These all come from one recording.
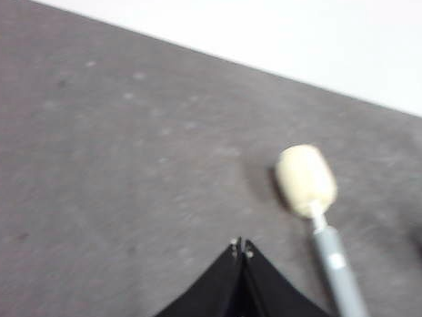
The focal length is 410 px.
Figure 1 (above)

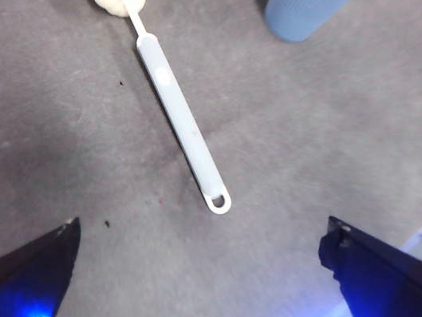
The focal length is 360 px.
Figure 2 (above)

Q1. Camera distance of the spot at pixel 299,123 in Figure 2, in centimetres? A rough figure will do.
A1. 35

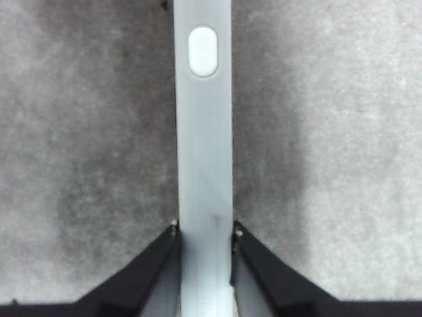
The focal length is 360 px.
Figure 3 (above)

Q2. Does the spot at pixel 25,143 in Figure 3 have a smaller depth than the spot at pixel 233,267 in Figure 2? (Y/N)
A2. Y.

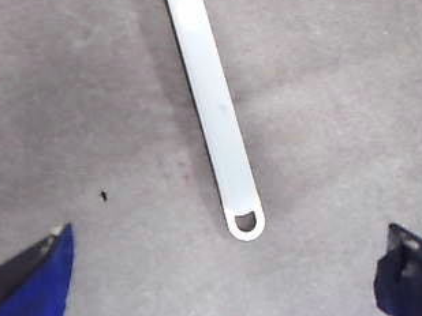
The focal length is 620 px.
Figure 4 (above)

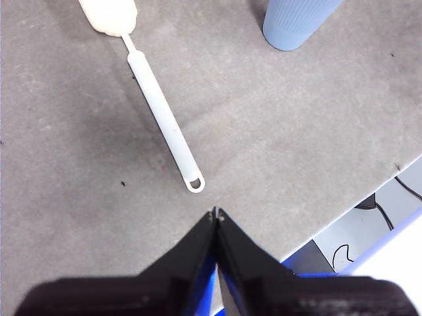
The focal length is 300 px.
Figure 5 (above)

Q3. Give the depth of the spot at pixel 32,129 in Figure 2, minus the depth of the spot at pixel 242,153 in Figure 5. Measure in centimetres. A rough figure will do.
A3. -6

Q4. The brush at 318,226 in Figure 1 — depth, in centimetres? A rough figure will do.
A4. 40

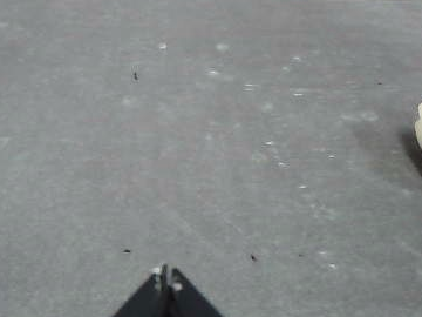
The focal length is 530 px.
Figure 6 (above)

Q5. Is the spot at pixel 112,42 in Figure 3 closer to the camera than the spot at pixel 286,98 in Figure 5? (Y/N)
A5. Y.

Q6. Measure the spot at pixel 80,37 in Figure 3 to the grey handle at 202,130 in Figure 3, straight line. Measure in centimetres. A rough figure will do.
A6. 6

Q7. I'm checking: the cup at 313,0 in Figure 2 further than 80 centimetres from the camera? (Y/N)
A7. N.

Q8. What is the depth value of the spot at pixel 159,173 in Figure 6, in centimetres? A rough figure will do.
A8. 37

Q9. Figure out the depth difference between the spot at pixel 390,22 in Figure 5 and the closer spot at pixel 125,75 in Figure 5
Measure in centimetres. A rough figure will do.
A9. 9

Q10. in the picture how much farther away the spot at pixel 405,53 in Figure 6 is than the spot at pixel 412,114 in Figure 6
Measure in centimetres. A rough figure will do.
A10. 12

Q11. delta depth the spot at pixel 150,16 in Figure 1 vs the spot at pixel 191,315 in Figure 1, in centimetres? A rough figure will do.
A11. 64

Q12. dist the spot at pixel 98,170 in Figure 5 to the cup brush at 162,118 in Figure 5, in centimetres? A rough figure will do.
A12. 8

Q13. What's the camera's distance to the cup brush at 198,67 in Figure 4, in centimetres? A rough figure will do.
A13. 33

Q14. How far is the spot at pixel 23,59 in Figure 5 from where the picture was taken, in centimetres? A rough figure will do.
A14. 32

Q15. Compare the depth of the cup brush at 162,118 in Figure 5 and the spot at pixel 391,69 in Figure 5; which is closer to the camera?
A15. cup brush at 162,118 in Figure 5

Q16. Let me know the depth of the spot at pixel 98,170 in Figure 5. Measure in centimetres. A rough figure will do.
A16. 30

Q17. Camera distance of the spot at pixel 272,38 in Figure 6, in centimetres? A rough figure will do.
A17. 61

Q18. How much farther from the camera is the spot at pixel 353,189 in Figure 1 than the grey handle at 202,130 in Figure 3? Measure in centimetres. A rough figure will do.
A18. 41

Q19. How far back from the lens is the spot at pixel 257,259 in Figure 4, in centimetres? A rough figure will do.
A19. 32

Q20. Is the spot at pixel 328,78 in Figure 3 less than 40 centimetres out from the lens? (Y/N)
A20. Y.

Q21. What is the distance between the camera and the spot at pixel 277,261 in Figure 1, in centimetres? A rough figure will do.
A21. 36

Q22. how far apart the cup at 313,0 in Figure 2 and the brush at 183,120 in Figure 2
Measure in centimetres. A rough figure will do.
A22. 16

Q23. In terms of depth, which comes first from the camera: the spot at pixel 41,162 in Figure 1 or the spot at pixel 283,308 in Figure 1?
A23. spot at pixel 283,308 in Figure 1

